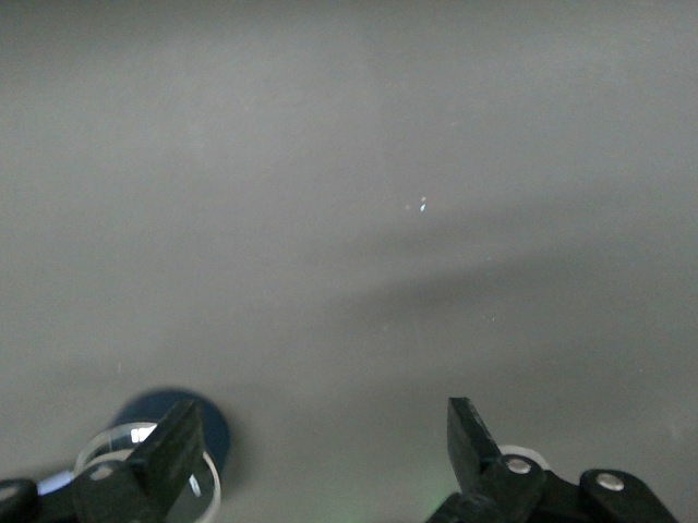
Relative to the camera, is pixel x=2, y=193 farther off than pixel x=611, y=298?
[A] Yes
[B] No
[B]
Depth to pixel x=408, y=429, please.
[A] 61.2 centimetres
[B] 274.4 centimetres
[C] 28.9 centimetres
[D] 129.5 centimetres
[A]
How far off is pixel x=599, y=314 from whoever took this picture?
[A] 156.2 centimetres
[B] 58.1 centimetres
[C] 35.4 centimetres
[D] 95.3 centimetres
[B]
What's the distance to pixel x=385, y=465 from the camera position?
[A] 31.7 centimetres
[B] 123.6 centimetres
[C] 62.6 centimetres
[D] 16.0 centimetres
[C]
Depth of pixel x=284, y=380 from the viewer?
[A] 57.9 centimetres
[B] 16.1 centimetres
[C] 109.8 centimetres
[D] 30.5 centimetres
[A]
